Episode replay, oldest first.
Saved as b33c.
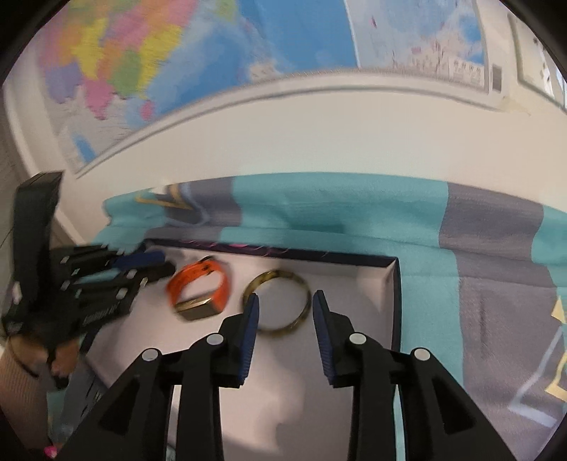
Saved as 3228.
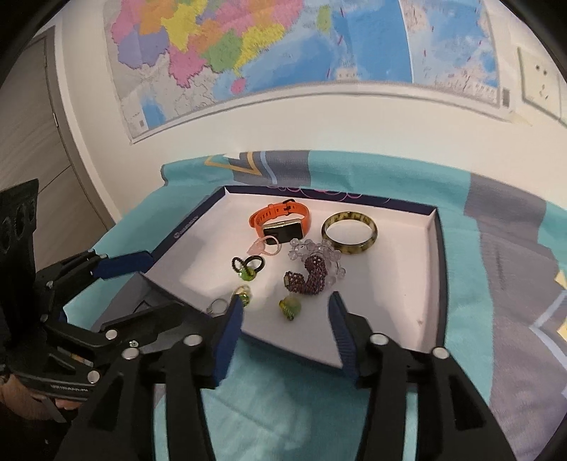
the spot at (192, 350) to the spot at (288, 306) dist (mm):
108
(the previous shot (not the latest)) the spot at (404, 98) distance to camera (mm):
142
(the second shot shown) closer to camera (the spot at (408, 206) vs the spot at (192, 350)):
spot at (192, 350)
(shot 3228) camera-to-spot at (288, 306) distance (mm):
170
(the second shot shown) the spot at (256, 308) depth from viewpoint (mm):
186
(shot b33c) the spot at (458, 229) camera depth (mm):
188
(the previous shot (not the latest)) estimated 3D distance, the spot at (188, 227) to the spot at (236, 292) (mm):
141
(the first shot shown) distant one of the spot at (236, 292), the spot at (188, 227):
spot at (188, 227)
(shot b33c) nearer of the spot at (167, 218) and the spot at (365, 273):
spot at (365, 273)
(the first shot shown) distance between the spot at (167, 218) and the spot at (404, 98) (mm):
393
